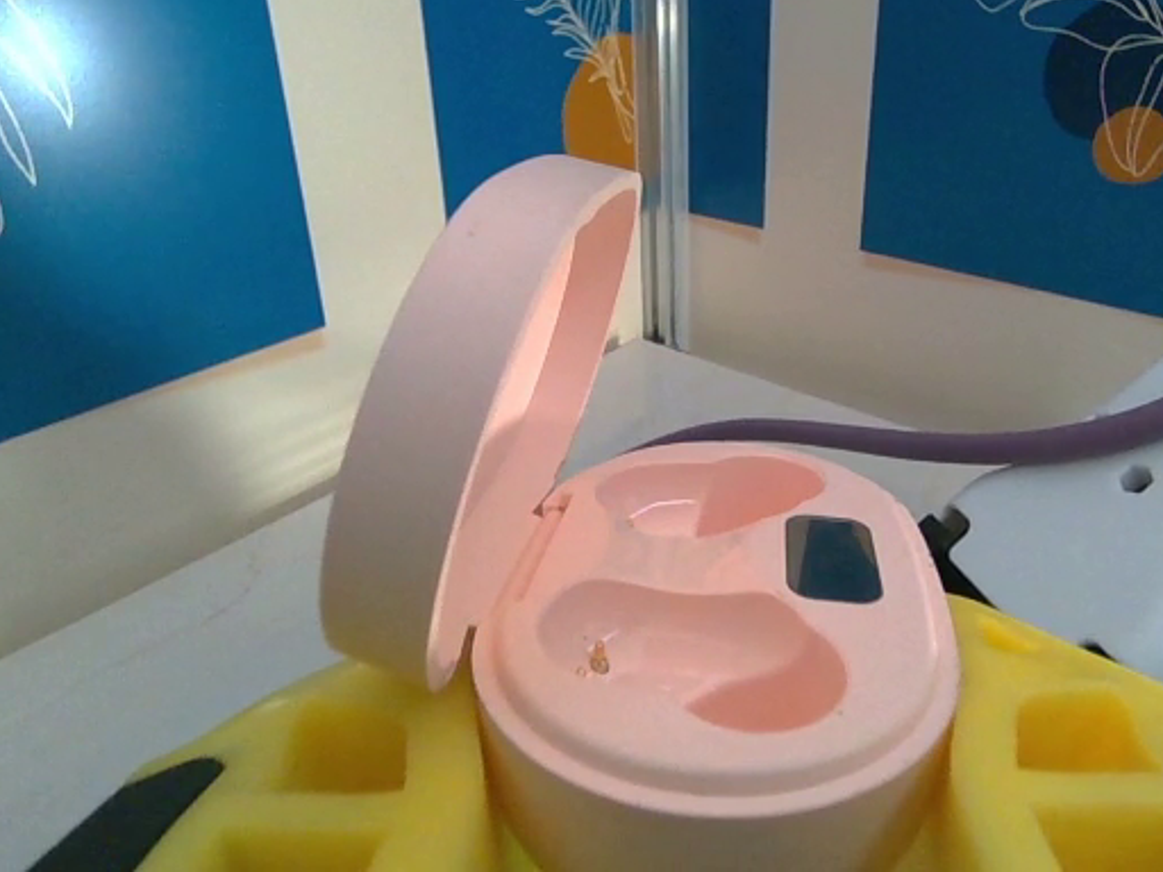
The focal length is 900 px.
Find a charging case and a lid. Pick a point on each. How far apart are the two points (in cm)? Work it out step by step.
Charging case: pixel (698, 634), depth ≈ 7.5 cm
Lid: pixel (475, 393), depth ≈ 6.2 cm
Difference across the image ≈ 2.6 cm
Depth difference = 7.5 - 6.2 = 1.3 cm
Distance = √(difference across the image² + depth difference²) = √(2.6² + 1.3²) = 2.9 cm
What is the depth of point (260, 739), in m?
0.065
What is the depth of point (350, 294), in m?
0.710
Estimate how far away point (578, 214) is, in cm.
7.2
